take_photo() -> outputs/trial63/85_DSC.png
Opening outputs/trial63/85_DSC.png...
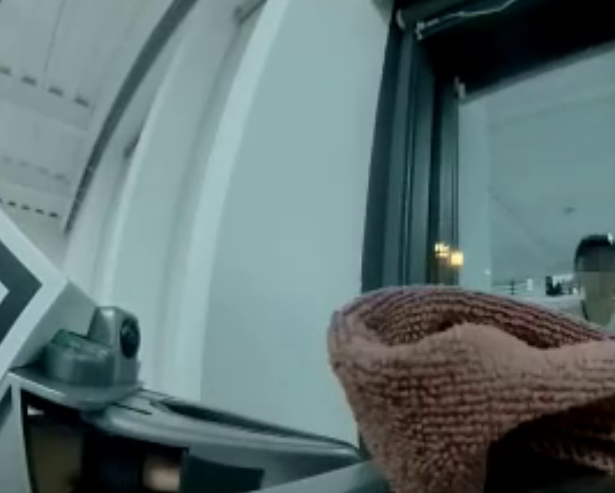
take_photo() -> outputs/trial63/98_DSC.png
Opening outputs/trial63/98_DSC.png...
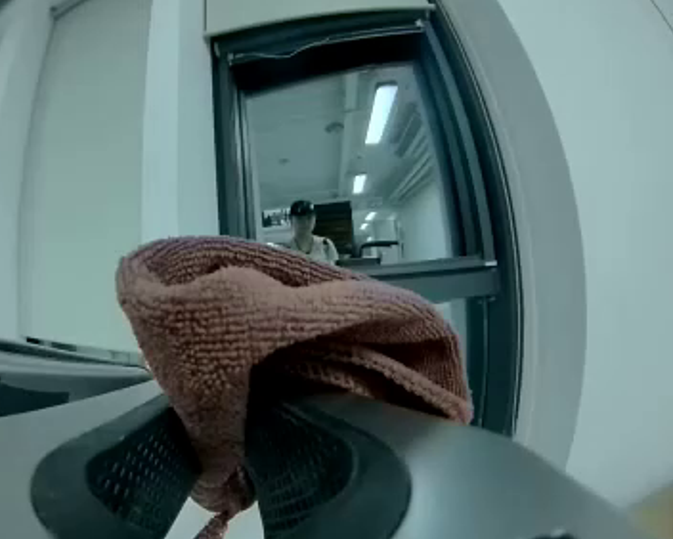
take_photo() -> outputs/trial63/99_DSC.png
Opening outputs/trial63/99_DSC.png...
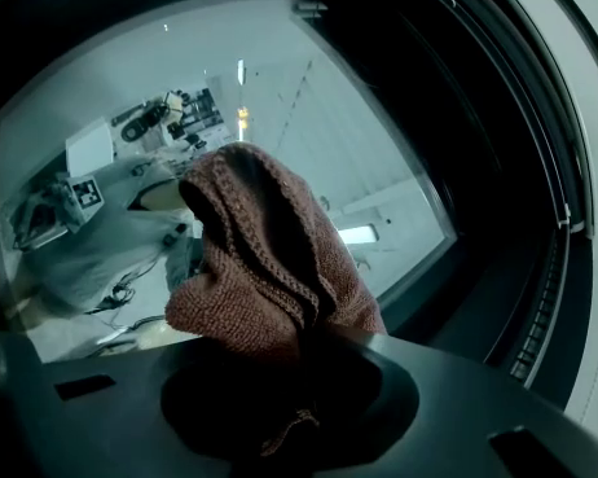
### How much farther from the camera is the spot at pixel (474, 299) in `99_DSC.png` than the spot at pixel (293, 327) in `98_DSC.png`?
87 millimetres

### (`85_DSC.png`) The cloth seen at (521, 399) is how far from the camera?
57 millimetres

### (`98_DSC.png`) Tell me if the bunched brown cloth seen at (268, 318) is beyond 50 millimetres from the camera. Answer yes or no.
yes

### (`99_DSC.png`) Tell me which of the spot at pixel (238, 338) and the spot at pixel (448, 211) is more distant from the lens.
the spot at pixel (448, 211)

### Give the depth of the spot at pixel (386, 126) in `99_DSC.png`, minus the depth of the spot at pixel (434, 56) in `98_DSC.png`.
-431 millimetres

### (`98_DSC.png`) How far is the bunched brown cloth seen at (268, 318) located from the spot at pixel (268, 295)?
6 millimetres

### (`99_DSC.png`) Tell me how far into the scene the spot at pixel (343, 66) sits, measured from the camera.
342 millimetres

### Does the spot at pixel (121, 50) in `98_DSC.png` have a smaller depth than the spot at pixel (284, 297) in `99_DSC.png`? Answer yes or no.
no

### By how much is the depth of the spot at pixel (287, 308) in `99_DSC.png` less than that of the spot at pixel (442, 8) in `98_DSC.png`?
639 millimetres

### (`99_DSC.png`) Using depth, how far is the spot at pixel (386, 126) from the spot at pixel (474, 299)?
346 millimetres

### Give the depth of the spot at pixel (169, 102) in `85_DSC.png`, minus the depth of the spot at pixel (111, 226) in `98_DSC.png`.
669 millimetres

